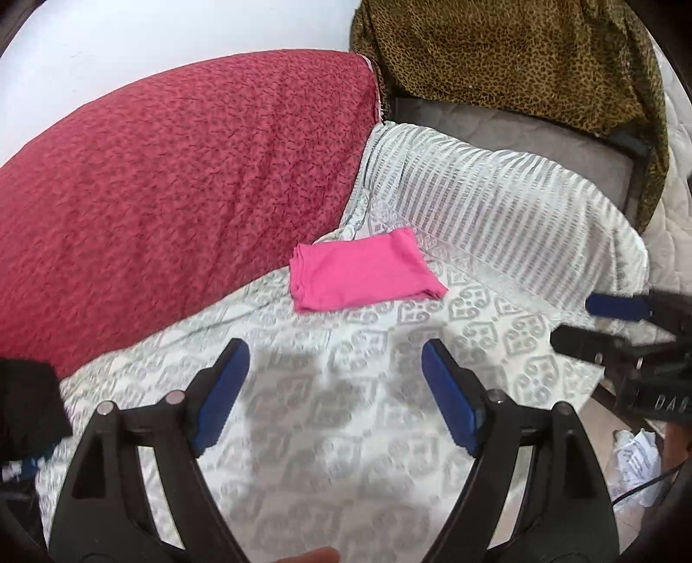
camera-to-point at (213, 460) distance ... 252 millimeters
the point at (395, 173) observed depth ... 548 millimeters
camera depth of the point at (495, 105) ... 418 millimeters
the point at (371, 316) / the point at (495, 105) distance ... 533 millimeters
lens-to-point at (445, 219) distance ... 500 millimeters
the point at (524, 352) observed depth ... 308 millimeters
